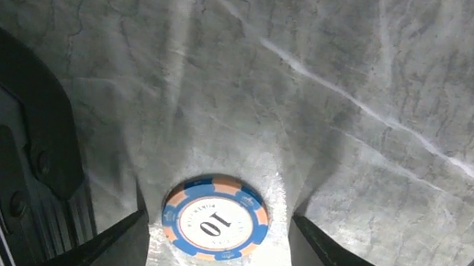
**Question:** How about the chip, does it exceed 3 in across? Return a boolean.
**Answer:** false

